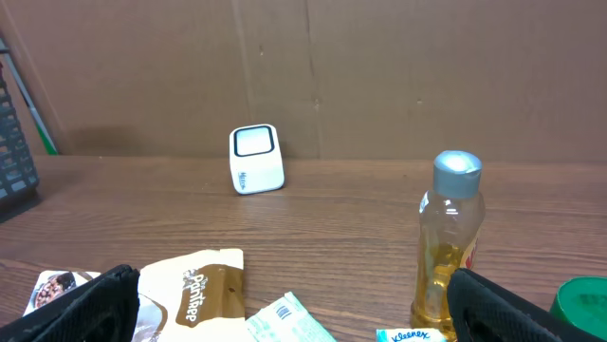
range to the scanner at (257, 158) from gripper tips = 448 millimetres.
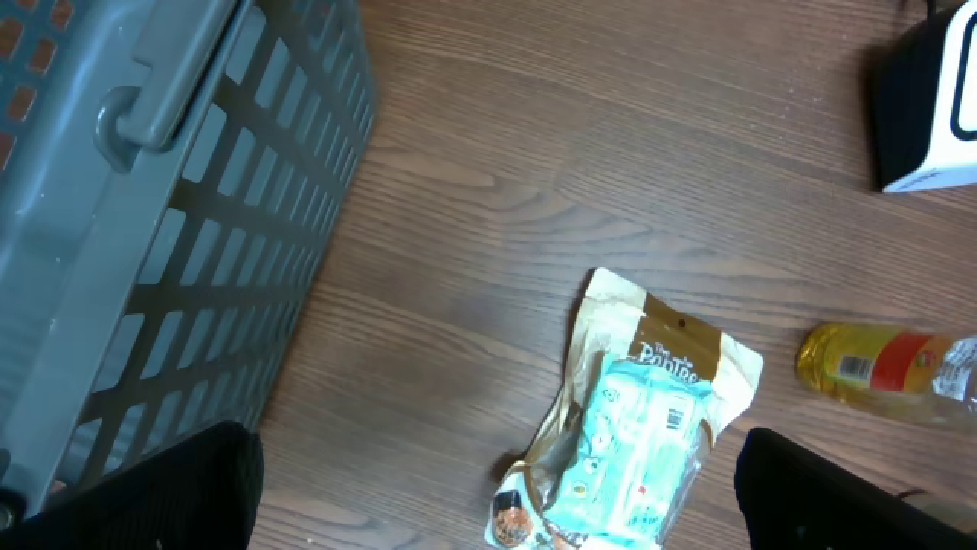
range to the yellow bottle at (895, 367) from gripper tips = 337 millimetres.
